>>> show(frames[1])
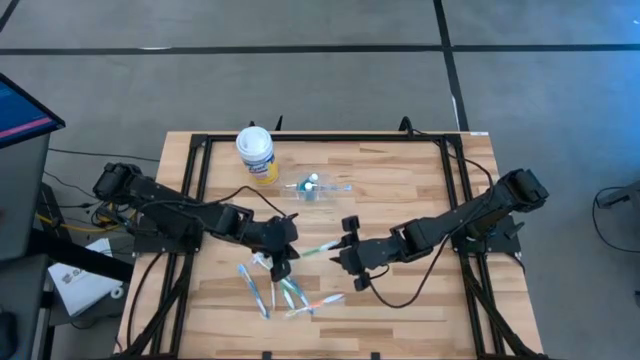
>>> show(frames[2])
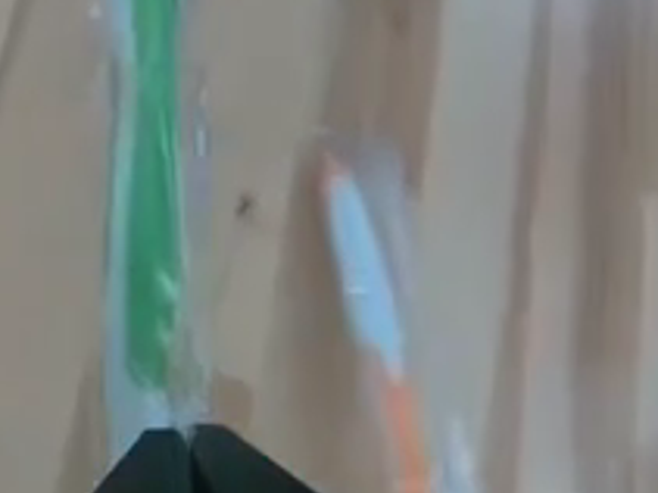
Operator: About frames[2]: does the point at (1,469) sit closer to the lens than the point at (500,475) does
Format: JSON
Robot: {"answer": true}
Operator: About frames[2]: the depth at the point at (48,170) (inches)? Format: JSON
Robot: {"answer_in": 10.1}
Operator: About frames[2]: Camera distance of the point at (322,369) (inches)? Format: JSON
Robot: {"answer_in": 11.2}
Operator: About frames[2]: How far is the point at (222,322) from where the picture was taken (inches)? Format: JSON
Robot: {"answer_in": 10.7}
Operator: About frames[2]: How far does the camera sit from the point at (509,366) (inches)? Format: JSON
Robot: {"answer_in": 12.6}
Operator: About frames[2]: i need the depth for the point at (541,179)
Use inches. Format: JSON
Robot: {"answer_in": 13.8}
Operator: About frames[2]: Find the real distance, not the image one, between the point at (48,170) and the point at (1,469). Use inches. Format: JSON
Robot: {"answer_in": 3.1}
